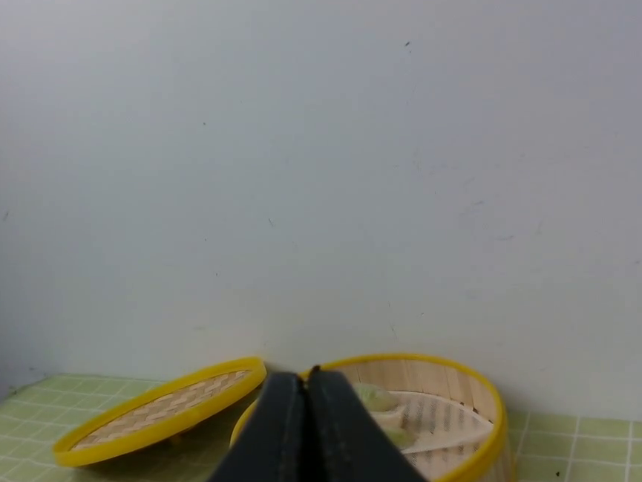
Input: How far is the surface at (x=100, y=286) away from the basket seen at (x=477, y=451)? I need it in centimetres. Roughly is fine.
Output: Approximately 63 centimetres.
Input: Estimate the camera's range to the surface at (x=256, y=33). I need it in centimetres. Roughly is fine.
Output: 73 centimetres, roughly.
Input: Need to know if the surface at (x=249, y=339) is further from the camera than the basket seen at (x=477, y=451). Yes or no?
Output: yes
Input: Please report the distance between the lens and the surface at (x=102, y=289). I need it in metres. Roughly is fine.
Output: It's about 0.98 metres away.
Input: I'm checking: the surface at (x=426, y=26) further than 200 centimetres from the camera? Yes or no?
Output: no
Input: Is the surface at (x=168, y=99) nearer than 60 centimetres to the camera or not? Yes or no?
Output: no
